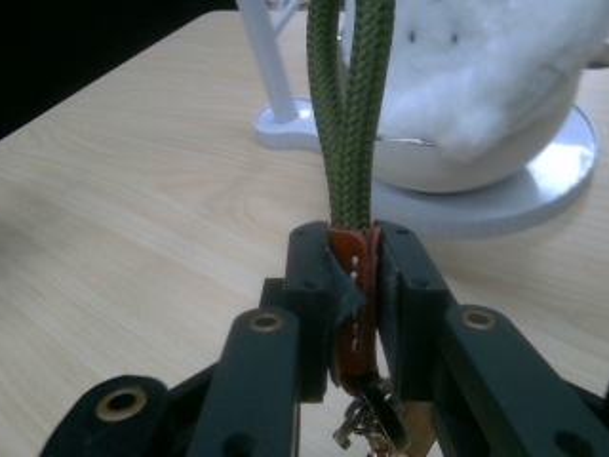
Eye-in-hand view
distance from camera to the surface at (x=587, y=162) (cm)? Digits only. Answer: 23.7
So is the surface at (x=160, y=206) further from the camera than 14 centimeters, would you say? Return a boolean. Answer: True
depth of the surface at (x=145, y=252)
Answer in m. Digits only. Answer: 0.292
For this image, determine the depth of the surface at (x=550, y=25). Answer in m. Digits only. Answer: 0.140
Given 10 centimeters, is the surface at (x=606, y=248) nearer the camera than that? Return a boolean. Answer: False
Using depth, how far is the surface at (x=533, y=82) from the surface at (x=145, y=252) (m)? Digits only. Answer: 0.252
